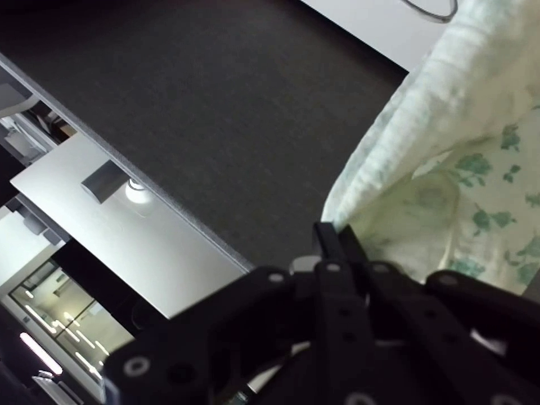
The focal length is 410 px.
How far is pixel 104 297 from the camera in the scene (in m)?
3.577

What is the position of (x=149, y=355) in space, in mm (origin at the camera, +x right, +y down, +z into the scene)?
(-26, 33, 88)

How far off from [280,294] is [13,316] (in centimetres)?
517.9

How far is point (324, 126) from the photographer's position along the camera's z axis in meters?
0.616

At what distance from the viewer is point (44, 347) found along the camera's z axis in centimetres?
435.1

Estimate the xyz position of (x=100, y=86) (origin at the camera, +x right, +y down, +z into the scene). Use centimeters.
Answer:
(-24.8, -16.9, 59.9)

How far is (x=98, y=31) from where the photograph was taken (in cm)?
63.8

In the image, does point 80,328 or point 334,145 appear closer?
point 334,145

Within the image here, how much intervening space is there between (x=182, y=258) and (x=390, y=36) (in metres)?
0.551

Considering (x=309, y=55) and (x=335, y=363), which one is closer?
(x=335, y=363)

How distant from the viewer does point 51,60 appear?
0.603 metres

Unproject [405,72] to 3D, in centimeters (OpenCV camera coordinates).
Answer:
(21.9, -20.9, 67.3)

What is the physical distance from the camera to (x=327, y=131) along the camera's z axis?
613mm

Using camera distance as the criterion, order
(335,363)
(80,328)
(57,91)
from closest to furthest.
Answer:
(335,363) < (57,91) < (80,328)

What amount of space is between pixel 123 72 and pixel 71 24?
0.121 m

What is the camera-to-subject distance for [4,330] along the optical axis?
4283 mm

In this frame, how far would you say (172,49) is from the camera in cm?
64.5

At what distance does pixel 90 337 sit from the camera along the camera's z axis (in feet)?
14.540

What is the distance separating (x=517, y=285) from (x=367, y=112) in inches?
19.17

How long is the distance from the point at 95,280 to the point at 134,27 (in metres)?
3.406

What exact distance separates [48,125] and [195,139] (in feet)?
9.521

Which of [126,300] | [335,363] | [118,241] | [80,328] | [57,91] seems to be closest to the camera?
[335,363]

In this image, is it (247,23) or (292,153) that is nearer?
(292,153)
